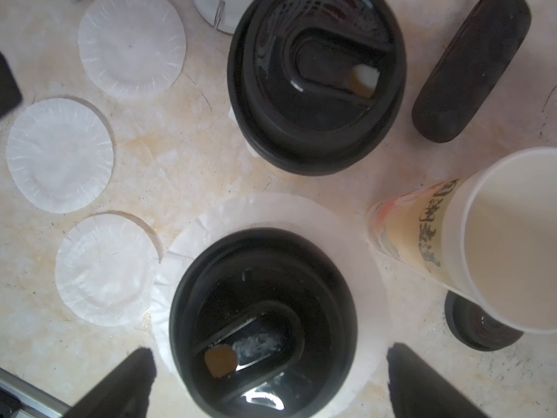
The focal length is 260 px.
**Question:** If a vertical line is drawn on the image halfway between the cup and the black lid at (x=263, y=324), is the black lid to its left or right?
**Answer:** left

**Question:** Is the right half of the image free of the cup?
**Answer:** no

